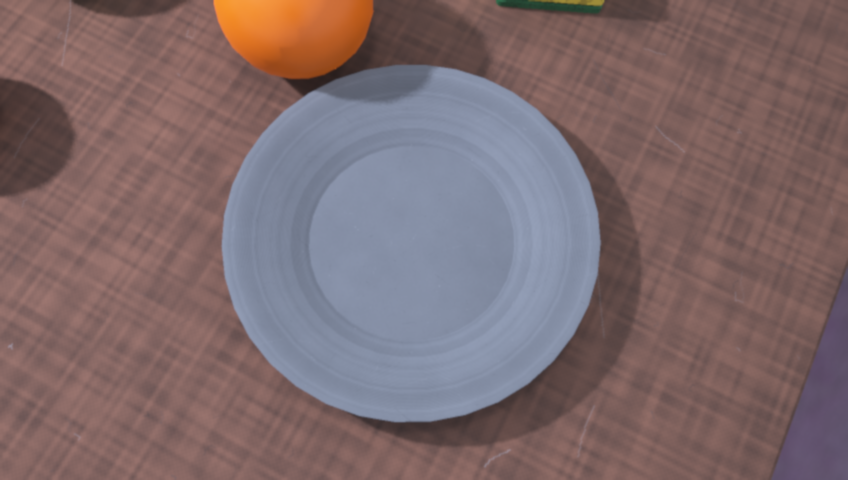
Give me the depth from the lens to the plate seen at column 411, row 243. Approximately 357 mm
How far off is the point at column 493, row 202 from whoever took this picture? Approximately 364 mm
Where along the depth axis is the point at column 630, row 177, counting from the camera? Approximately 373 mm
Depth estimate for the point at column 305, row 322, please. Approximately 337 mm
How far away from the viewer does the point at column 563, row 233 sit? Approximately 348 mm
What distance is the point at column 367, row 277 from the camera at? Approximately 351 mm
